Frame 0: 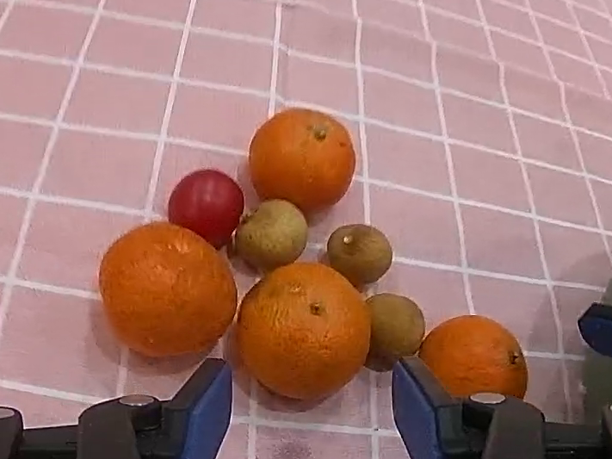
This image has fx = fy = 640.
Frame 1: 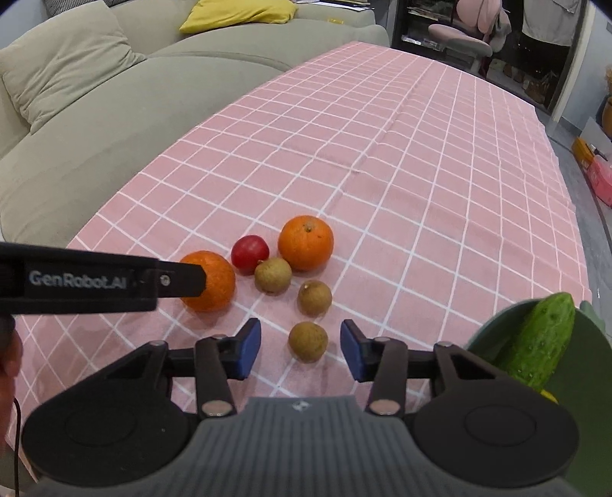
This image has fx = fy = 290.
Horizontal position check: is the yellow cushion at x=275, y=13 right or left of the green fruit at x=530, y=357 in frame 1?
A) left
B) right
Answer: A
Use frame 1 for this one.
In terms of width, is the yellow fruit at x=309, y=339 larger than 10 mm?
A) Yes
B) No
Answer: A
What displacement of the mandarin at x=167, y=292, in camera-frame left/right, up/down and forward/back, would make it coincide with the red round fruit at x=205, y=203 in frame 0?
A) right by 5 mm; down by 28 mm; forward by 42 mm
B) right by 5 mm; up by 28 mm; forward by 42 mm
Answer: B
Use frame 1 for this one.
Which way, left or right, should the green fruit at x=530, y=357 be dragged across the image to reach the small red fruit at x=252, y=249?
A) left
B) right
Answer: A
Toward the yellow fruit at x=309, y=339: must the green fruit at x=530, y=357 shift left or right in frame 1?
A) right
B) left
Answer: B
